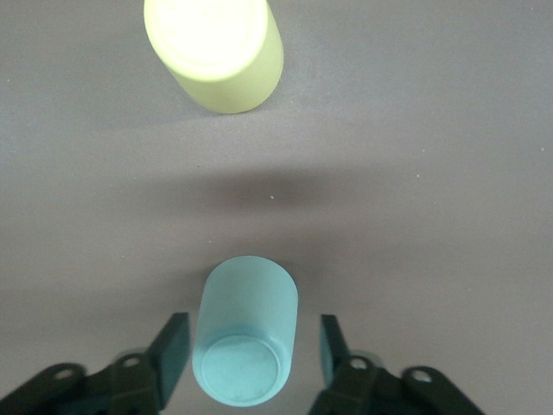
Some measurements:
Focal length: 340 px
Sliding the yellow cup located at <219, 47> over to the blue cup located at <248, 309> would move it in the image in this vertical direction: down.
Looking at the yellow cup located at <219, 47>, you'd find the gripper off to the right in this shot.
